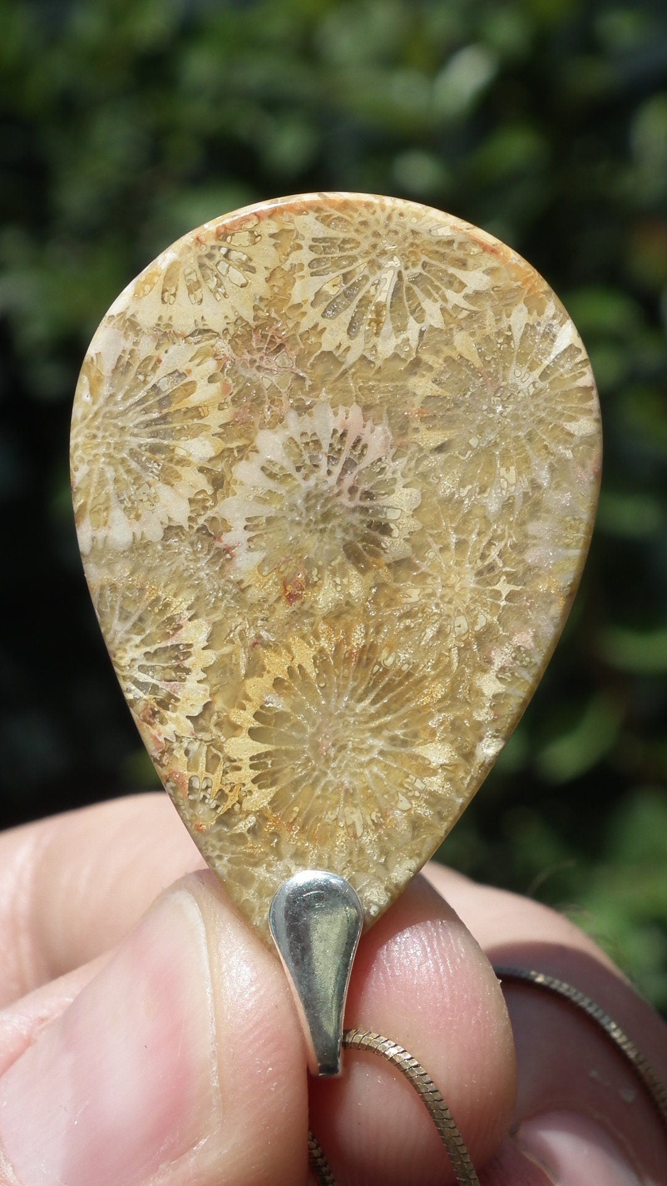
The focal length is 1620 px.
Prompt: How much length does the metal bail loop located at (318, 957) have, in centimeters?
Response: Around 1.2cm

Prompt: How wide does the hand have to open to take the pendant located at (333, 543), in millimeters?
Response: Around 31mm

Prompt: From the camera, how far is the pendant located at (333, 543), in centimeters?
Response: Around 9.9cm

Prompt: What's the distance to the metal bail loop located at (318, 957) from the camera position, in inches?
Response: Around 3.8in

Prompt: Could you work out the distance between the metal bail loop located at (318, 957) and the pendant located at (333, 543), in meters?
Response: Around 0.025m

